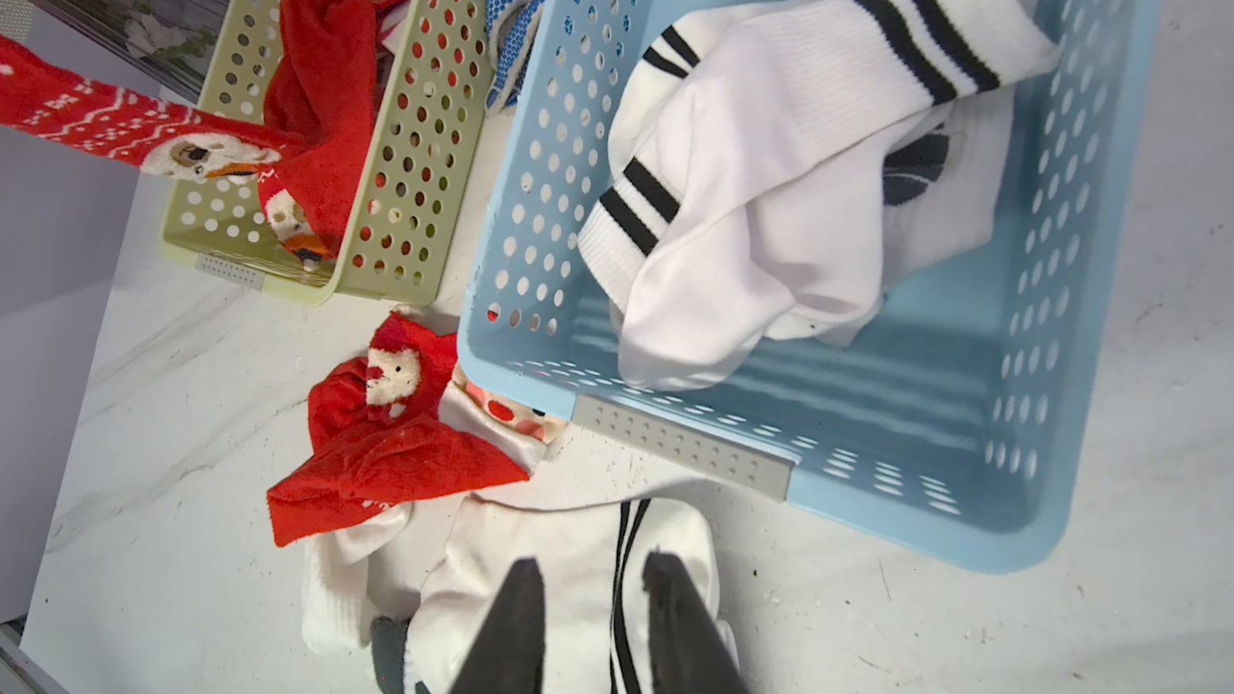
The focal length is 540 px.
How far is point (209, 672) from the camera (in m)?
0.392
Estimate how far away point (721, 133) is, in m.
0.210
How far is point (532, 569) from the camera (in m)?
0.090
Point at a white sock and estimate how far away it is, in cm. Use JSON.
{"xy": [596, 628], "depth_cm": 24.6}
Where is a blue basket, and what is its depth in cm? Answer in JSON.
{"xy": [916, 435], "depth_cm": 22.2}
